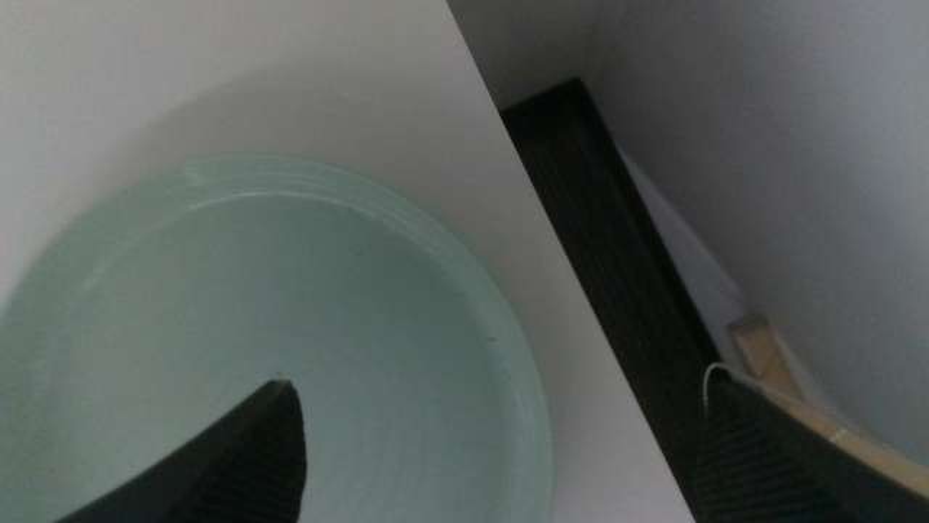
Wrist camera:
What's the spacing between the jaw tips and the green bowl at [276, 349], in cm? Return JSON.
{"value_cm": 12.2}
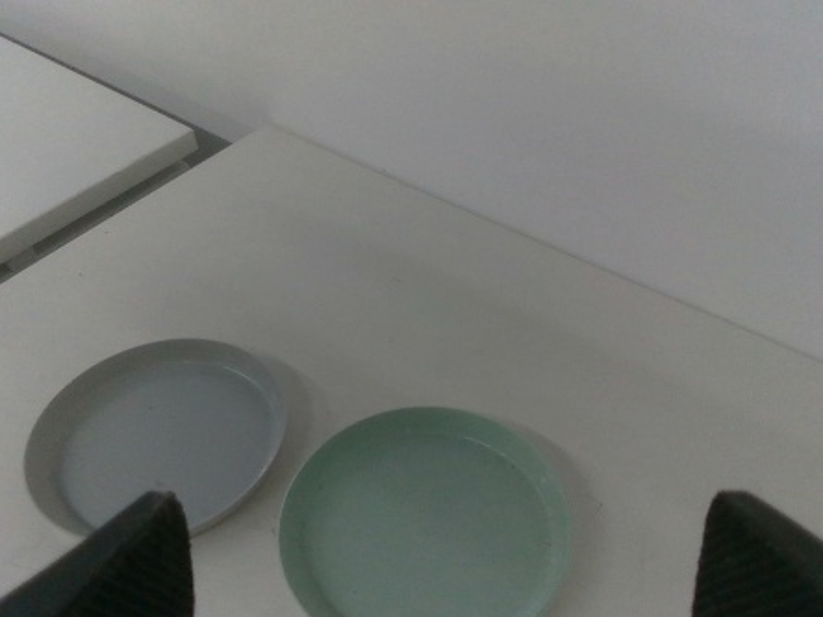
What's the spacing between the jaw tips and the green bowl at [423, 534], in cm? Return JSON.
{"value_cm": 43.5}
